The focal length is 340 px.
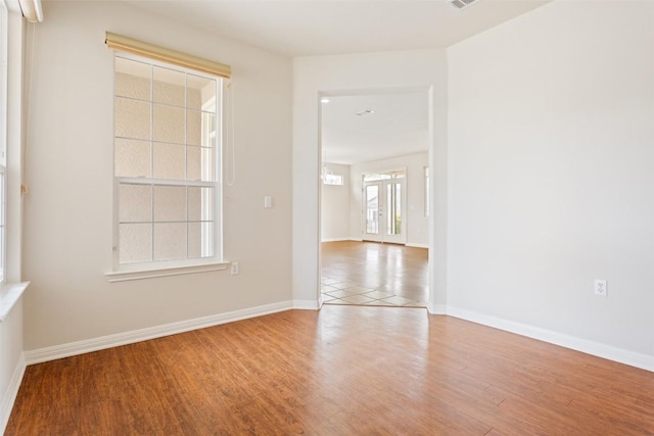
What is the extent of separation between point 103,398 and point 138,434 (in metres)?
0.47

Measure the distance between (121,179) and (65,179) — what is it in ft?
1.22

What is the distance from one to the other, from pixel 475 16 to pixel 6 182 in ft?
12.2

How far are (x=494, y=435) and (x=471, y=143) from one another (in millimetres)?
2539

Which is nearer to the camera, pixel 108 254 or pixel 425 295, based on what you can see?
pixel 108 254

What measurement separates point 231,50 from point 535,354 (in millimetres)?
3705

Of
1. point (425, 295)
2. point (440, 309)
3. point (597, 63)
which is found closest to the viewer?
point (597, 63)

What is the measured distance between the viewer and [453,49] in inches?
136

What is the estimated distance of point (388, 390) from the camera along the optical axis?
6.65 ft

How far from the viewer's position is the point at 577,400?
6.30 ft

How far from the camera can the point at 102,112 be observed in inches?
103

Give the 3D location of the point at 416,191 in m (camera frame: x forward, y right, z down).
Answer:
(9.73, 2.55, -0.76)

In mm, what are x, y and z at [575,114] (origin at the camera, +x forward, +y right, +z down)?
(2639, 1926, -799)

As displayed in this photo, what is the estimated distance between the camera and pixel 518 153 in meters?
2.99

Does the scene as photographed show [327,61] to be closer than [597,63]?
No

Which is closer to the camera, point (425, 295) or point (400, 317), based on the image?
point (400, 317)

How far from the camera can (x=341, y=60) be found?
11.9ft

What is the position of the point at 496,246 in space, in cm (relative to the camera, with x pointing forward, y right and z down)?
(317, 157, 27)

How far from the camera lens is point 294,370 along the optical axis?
2.29 m

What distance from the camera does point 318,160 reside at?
3717mm

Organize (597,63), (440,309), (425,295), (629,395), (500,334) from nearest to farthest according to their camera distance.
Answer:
(629,395) → (597,63) → (500,334) → (440,309) → (425,295)

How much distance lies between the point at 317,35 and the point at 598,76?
2310 millimetres

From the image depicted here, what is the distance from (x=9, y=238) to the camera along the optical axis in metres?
2.19
